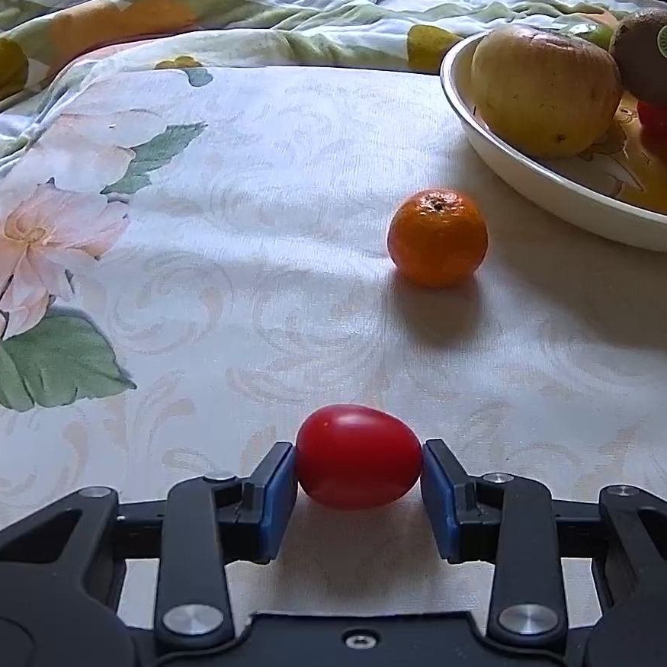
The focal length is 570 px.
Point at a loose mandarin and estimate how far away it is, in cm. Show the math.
Position in the image: (437, 236)
Edge pixels: (386, 238), (488, 238)
Apparent size = 488 − 386 = 102 px
Actual size ≈ 3.6 cm
Distance from the camera = focal length × actual size / apparent size = 570 × 3.6 / 102 = 20.1 cm
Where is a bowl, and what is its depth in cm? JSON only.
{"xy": [627, 229], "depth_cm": 20.1}
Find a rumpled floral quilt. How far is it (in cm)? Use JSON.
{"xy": [209, 0], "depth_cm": 73.7}
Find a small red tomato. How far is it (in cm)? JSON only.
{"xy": [359, 457], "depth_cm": 13.3}
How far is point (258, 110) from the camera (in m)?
0.293
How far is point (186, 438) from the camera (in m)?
0.172
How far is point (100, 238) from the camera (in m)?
0.229
